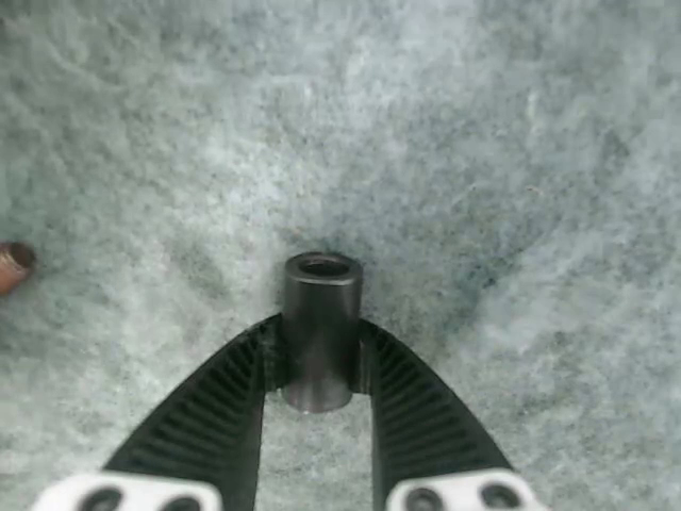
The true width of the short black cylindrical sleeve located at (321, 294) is 1.7 cm.
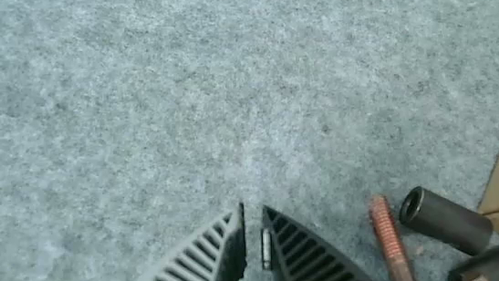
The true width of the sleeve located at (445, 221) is 1.6 cm.
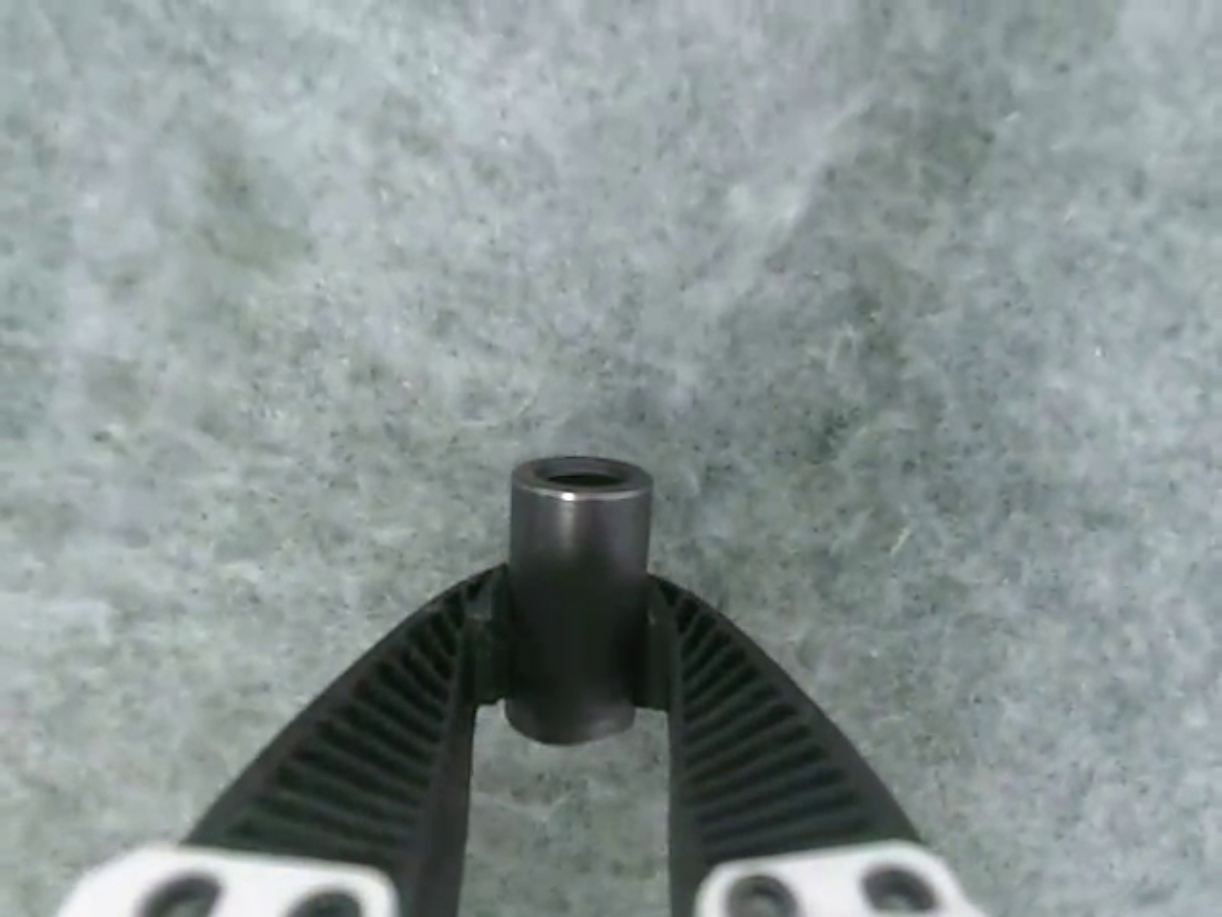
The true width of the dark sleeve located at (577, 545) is 1.8 cm.
